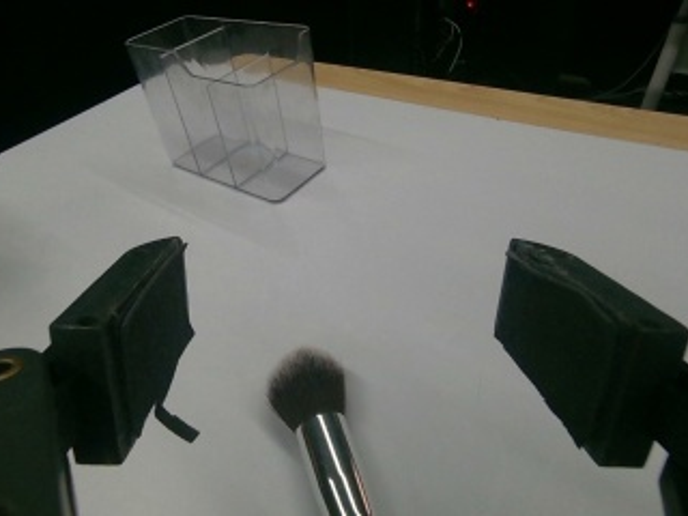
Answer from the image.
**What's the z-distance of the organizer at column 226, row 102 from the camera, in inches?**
Around 11.3 inches.

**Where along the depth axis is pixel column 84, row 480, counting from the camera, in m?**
Around 0.189 metres.

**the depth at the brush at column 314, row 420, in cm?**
Around 18.1 centimetres.

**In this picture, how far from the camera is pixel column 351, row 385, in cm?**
Around 21.5 centimetres.

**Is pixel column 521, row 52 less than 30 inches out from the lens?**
No.

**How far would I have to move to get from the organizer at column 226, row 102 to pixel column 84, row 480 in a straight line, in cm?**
Around 21.9 centimetres.

